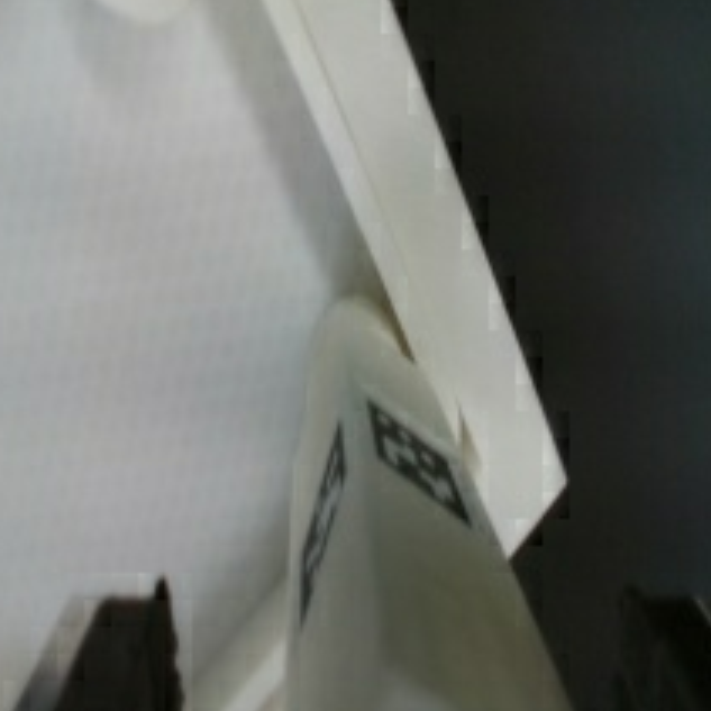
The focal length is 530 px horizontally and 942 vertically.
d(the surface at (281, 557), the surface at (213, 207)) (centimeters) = 7
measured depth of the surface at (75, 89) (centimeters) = 17
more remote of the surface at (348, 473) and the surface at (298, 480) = surface at (298, 480)
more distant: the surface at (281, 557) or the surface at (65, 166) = surface at (281, 557)
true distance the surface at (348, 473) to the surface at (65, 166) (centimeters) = 13
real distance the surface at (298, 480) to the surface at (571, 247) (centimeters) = 11
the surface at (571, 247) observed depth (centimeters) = 19
